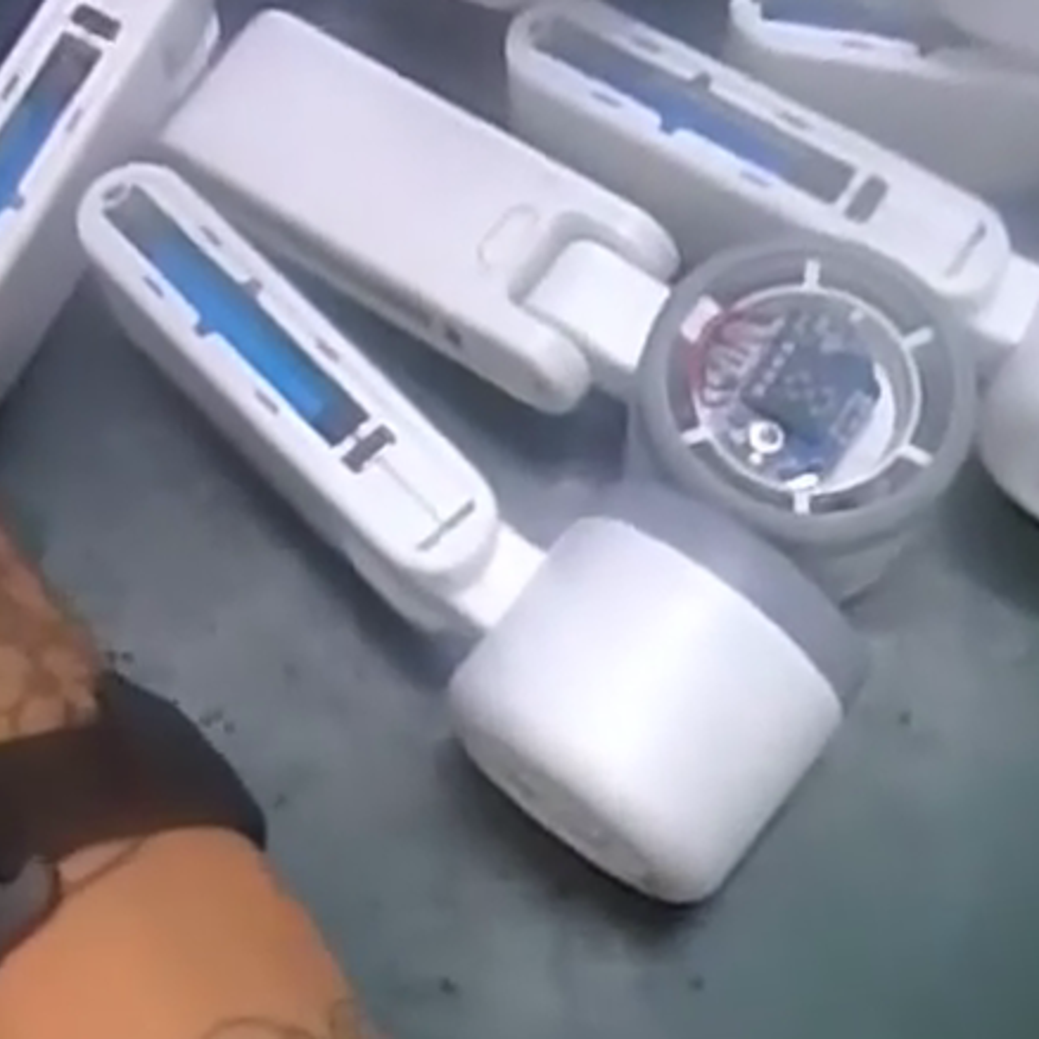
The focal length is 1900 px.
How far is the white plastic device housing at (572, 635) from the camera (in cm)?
35.3
